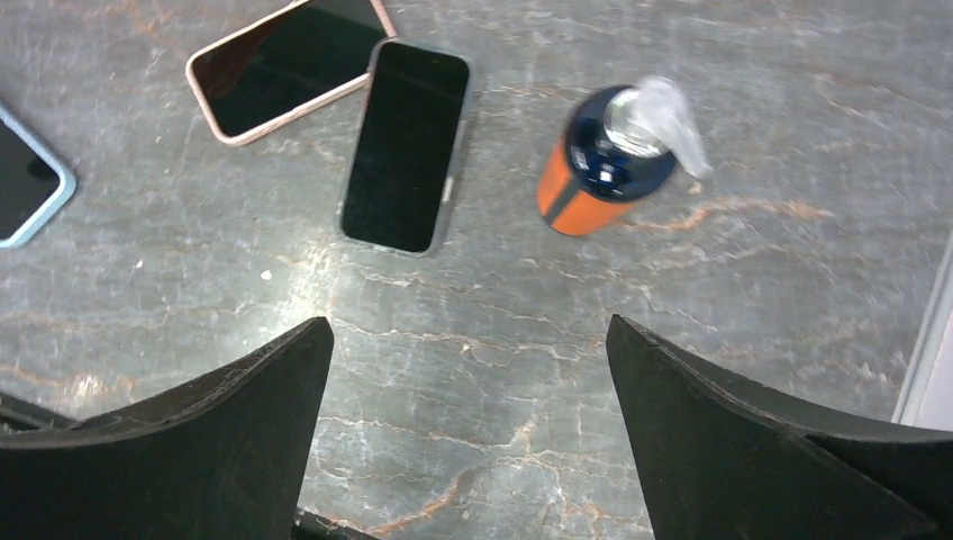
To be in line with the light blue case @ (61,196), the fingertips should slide 30.7 cm to the left.
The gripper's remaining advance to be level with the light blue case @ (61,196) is 19.3 cm.
